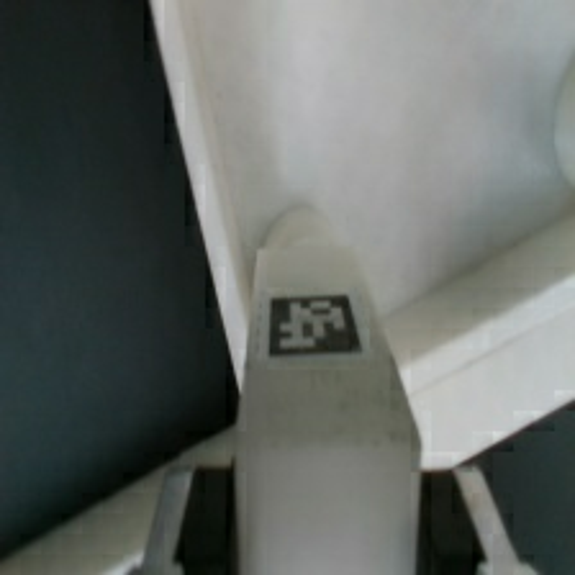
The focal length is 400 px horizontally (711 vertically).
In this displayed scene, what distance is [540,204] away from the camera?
0.16 meters

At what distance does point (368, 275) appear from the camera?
16.0 centimetres

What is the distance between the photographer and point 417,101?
0.15 meters

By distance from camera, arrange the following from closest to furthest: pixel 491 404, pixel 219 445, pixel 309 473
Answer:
pixel 309 473
pixel 491 404
pixel 219 445

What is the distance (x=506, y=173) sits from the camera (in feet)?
0.51

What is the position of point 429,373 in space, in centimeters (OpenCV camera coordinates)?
(4.7, 1.7, 13.9)

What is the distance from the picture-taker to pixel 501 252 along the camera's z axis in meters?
0.16

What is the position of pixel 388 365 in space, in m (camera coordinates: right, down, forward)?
(0.018, 0.009, 0.075)

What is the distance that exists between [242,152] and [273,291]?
62 mm

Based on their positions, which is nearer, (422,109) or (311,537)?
(311,537)

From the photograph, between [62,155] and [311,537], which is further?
[62,155]

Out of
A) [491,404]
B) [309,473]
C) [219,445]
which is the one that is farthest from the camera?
[219,445]

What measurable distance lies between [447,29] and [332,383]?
4.18 inches

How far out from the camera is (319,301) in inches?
3.61

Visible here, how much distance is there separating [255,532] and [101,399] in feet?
0.40

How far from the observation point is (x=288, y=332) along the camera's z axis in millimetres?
83

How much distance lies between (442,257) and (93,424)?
0.15 metres

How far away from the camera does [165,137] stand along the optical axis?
0.15 metres

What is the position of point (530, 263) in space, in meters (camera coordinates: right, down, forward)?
(0.087, -0.004, 0.149)

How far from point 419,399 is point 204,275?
84mm

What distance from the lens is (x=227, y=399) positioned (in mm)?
167

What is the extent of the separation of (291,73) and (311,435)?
98 mm
